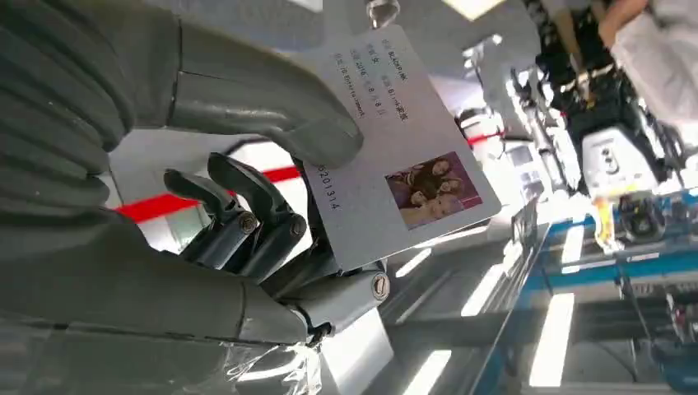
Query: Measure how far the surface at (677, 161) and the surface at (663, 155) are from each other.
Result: Roughly 6cm.
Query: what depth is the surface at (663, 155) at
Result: Estimated at 173cm.
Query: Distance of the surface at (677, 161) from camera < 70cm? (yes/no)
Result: No
